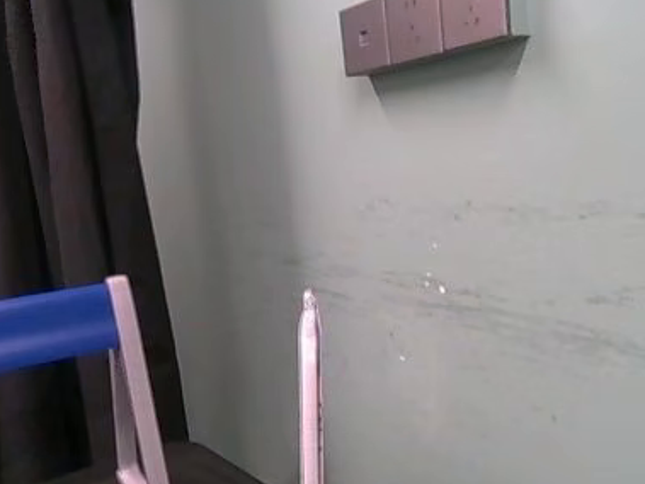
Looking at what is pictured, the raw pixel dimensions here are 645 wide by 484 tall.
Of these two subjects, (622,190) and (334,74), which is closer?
(622,190)

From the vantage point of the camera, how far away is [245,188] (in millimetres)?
1244

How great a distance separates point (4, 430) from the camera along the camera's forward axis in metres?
1.120

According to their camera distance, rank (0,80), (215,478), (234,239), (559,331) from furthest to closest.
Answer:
(234,239), (0,80), (215,478), (559,331)

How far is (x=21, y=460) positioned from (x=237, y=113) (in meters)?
0.730

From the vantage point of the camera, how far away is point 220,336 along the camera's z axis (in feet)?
4.687

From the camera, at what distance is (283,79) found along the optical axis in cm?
109.8

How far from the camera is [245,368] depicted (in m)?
1.360

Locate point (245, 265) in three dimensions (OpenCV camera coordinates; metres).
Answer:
(-0.149, 0.045, 1.291)

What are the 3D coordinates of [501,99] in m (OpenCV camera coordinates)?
(0.199, -0.159, 0.779)

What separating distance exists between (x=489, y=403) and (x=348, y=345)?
277 millimetres

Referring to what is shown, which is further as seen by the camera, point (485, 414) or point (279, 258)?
point (279, 258)

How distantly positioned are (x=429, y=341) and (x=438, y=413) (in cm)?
10.3

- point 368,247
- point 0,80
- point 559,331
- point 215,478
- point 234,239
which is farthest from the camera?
point 234,239

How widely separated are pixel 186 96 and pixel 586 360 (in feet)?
3.102

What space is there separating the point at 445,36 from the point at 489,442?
0.502 meters

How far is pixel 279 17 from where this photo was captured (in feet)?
3.545

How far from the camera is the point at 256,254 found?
1255 millimetres

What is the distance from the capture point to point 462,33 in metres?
0.761

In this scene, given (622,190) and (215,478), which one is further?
(215,478)

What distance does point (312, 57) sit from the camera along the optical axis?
1.029 meters

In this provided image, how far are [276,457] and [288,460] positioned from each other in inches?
1.70

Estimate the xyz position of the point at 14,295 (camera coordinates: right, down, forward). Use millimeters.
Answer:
(-531, 92, 1113)
